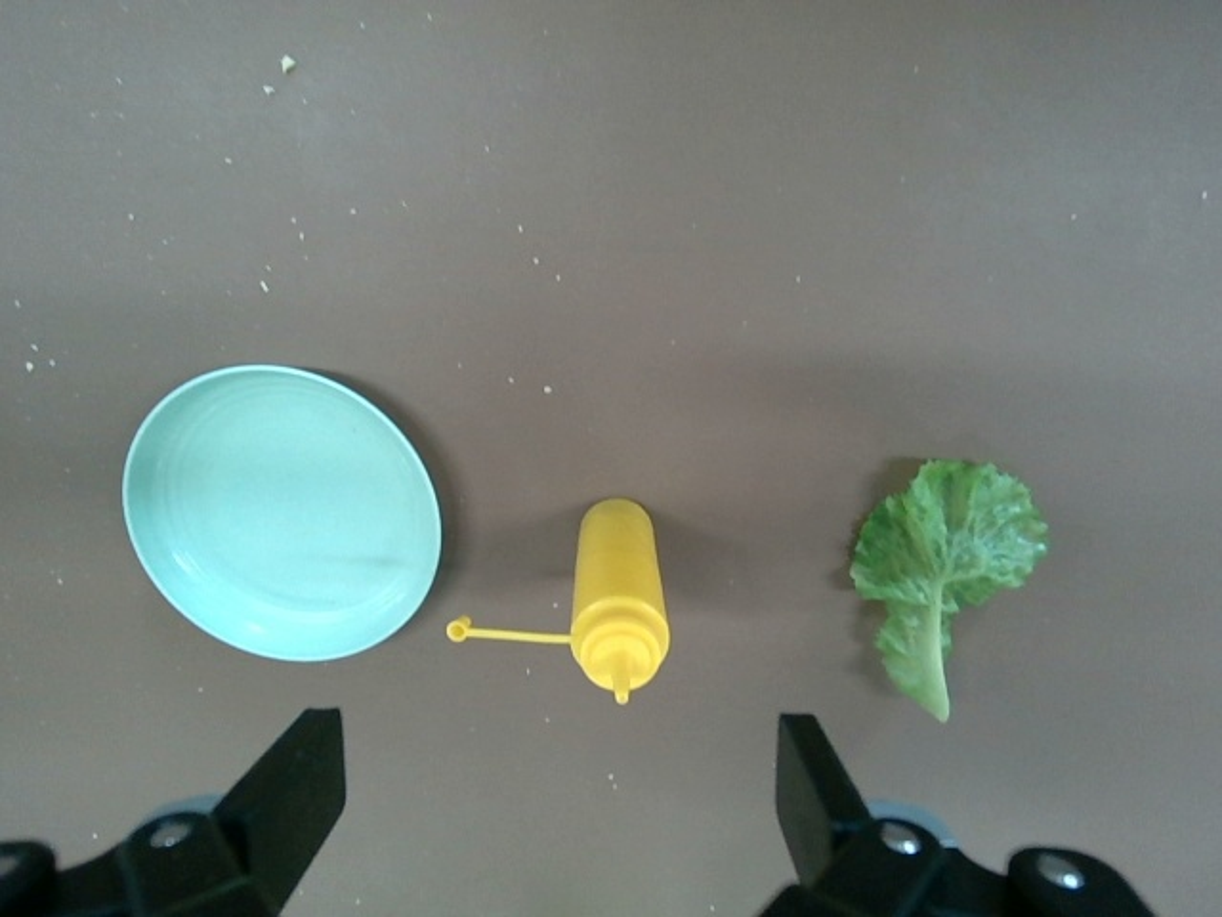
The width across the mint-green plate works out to 197mm.
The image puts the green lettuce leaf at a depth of 462mm.
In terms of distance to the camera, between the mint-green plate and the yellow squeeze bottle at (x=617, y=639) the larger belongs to the mint-green plate.
